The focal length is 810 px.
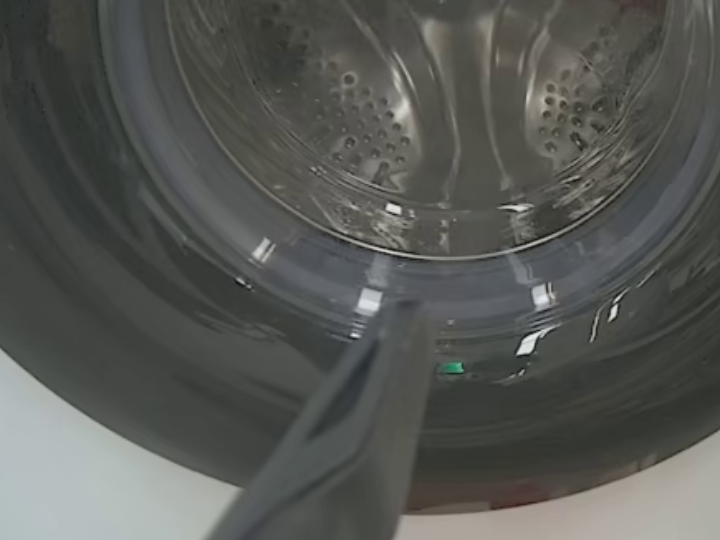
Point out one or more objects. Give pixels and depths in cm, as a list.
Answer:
- washing machine door (388,48): 42.6 cm

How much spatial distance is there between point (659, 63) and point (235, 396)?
0.906 ft

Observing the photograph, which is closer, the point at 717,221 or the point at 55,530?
the point at 717,221

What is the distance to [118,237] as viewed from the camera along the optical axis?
1.412 feet

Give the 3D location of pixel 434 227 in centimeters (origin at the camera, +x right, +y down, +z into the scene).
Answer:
(4.3, -2.3, 46.7)

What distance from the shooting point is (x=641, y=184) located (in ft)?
1.39

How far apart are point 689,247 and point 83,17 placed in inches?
12.04

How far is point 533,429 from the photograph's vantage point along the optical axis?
0.44 m

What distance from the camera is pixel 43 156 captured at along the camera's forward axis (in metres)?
0.41

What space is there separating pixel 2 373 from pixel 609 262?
32.6cm

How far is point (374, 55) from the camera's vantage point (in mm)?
428

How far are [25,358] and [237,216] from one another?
116 millimetres

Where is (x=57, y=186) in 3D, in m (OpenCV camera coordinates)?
(-0.129, -0.038, 0.417)

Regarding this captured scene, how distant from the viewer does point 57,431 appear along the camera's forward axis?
510mm

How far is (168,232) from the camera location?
444 mm

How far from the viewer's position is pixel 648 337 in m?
0.42
